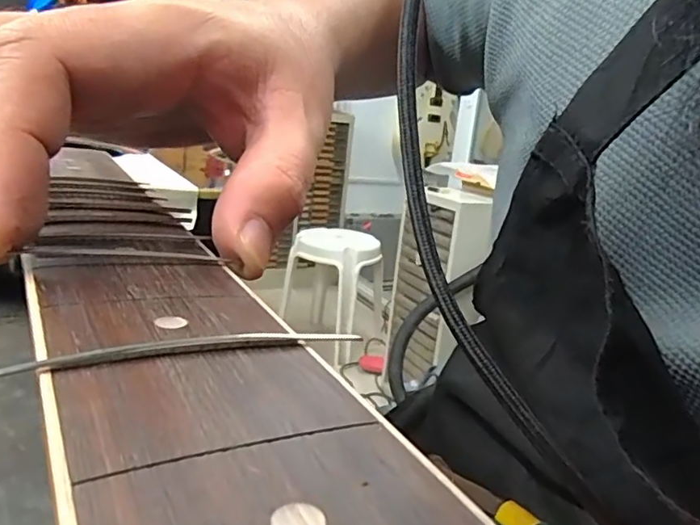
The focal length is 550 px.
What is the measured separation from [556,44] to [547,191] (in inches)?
3.09

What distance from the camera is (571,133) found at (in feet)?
0.614

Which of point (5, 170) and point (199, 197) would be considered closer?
point (5, 170)

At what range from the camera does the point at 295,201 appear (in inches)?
6.88

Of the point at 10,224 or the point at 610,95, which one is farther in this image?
the point at 610,95

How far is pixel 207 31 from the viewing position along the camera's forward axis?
0.170 meters

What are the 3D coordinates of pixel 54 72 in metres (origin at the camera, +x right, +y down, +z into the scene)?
(-0.070, -0.045, 0.134)

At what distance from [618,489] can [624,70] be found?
0.161 m

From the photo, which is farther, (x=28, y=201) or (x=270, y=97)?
(x=270, y=97)

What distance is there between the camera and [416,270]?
5.586 feet

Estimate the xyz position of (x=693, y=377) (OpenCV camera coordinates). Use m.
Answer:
(0.118, 0.040, 0.188)

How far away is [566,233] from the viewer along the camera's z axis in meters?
0.212

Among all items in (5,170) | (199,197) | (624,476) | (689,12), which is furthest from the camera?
(199,197)

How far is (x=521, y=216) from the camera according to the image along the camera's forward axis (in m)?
0.226

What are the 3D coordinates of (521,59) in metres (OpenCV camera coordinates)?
(0.083, -0.098, 0.266)

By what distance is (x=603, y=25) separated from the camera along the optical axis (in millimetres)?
220

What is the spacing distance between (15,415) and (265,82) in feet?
0.643

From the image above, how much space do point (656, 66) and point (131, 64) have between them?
0.503 ft

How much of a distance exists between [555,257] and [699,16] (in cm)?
9.6

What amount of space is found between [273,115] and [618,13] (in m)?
0.143

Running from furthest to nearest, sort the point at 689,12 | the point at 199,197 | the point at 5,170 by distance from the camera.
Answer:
the point at 199,197, the point at 689,12, the point at 5,170

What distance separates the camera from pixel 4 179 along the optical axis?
0.409 feet

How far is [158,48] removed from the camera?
15.7 centimetres
